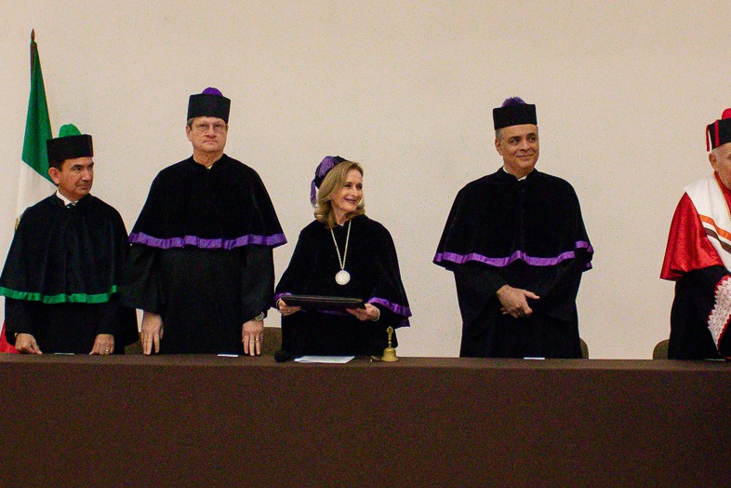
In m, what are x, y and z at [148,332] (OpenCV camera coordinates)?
(-0.86, 0.35, 4.94)

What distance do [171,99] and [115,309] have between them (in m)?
1.30

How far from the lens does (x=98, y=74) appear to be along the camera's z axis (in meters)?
5.98

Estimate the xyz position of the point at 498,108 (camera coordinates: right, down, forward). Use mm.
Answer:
(540, -548, 4928)

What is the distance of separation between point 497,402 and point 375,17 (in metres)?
2.32

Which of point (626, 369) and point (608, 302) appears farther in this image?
point (608, 302)

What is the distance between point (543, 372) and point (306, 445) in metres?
0.85

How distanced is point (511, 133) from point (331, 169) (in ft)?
2.42

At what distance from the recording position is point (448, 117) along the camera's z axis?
578 centimetres

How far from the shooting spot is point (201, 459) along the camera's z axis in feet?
14.2

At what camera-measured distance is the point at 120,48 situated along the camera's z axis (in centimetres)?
596

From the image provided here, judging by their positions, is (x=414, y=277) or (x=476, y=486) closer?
(x=476, y=486)

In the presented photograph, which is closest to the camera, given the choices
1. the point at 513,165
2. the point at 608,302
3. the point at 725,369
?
the point at 725,369

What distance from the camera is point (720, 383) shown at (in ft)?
13.4

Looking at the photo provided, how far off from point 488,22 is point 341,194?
1591mm

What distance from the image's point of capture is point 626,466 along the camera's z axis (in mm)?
4152

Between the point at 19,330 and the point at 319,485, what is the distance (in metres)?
1.51

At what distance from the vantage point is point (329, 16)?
5822 mm

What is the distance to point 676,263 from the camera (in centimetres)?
447

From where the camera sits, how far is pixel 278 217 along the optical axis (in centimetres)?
594

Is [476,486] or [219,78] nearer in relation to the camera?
[476,486]

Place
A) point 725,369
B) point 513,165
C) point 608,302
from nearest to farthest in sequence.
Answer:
point 725,369, point 513,165, point 608,302

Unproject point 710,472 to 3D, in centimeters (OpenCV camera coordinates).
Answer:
(116, 77, 412)
